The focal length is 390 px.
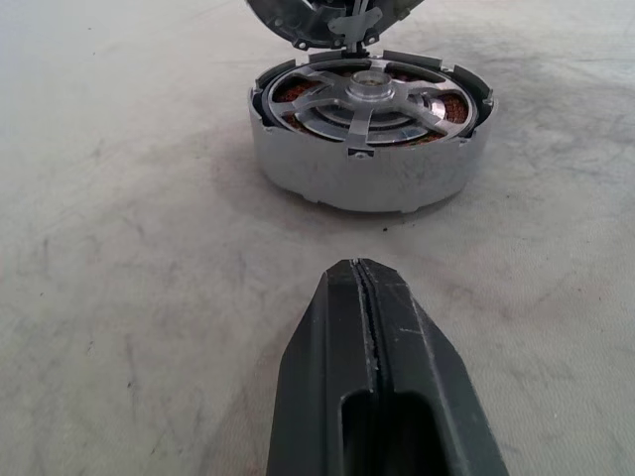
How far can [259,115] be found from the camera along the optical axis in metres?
0.14

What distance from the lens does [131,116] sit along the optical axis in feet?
0.63

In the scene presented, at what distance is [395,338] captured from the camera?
66mm

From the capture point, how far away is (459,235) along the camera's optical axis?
12.5cm

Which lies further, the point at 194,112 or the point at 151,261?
the point at 194,112

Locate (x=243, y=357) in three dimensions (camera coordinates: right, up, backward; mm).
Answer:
(-18, -29, -96)

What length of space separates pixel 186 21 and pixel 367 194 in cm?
27.9

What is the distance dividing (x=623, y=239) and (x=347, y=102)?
0.10 meters

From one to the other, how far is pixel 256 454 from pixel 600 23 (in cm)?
36.9

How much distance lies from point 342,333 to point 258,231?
0.07 metres

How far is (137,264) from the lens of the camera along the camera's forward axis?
0.395ft

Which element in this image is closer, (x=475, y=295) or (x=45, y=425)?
(x=45, y=425)

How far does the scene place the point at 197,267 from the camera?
0.12m

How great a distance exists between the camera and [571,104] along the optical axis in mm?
192

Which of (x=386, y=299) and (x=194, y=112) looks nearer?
(x=386, y=299)

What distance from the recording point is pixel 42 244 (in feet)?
0.42

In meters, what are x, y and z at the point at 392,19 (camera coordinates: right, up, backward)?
(0.031, 0.090, -0.158)

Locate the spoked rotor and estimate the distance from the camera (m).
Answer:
(369, 98), 0.137 m
